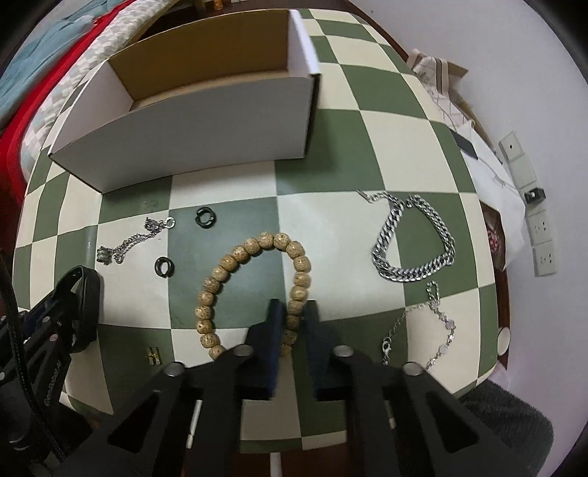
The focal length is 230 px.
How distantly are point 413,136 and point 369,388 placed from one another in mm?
193

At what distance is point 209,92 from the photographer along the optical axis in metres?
0.082

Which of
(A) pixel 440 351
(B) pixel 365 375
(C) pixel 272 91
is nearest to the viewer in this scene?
(B) pixel 365 375

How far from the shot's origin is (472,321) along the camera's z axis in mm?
130

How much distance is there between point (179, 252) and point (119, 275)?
0.055m

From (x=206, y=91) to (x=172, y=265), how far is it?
0.104 m

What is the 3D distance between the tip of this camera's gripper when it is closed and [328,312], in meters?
0.020

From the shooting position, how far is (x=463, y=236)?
5.65 inches

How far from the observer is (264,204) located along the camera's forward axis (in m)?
0.142

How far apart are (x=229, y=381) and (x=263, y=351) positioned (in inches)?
0.88

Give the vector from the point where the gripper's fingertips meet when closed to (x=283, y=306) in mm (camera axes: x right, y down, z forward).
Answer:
(-6, -3, 1)

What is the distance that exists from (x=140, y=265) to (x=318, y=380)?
0.135m

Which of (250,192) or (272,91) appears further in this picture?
(250,192)

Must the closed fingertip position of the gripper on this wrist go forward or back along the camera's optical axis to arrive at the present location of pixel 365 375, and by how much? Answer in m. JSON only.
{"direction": "back", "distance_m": 0.065}

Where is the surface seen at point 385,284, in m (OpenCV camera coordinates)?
(0.059, 0.023, 0.135)

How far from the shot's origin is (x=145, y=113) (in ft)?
0.269

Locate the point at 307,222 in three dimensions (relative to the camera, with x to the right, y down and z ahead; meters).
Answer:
(0.009, -0.017, 0.141)

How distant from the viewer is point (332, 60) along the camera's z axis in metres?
0.179

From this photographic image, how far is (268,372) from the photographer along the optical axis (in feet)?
0.235

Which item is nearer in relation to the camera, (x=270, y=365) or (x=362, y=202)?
(x=270, y=365)

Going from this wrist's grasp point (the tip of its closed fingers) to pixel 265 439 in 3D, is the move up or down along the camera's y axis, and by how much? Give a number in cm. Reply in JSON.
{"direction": "down", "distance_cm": 9.0}

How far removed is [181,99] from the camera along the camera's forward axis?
0.265 feet

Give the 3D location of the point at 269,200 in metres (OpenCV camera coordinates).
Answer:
(-0.015, -0.031, 0.143)

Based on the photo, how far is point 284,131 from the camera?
12.1 centimetres

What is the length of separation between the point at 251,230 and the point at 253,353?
0.080 meters

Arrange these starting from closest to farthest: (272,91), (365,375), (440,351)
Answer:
(365,375) < (272,91) < (440,351)
